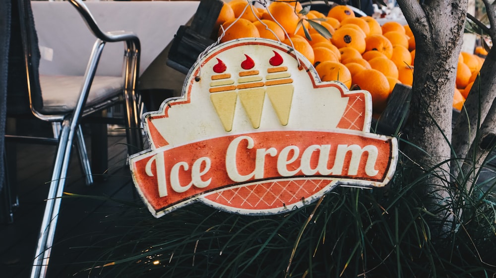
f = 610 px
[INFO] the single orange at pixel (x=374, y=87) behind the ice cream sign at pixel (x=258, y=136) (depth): 12.9 in.
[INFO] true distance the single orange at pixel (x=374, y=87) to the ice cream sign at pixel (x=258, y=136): 16.3 in.
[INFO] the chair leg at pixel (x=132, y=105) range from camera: 62.7 in.
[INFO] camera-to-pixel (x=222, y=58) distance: 34.3 in.
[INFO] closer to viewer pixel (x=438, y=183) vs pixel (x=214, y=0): Pixel (x=438, y=183).
